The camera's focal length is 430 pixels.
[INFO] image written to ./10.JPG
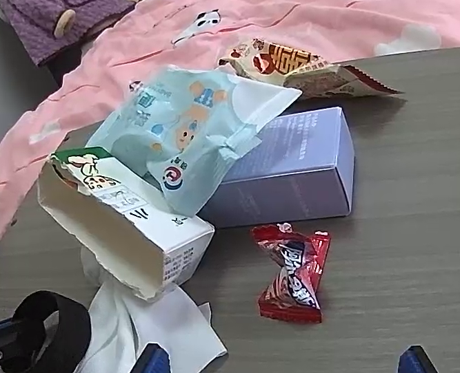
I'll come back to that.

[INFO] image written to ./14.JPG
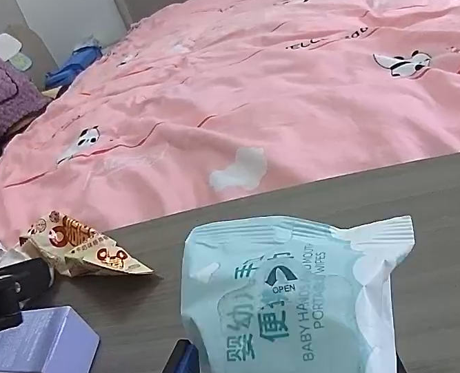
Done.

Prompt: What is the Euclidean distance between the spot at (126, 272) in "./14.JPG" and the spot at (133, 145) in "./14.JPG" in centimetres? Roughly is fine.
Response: 41

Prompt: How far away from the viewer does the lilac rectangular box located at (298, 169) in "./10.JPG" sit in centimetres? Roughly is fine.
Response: 17

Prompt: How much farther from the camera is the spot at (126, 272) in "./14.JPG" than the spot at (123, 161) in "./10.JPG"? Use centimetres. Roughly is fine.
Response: 4

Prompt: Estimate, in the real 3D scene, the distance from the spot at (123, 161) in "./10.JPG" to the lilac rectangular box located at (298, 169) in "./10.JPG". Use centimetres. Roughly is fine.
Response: 9

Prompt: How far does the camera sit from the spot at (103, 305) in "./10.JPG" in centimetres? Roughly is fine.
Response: 18

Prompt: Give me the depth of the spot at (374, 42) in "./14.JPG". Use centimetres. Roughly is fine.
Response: 63

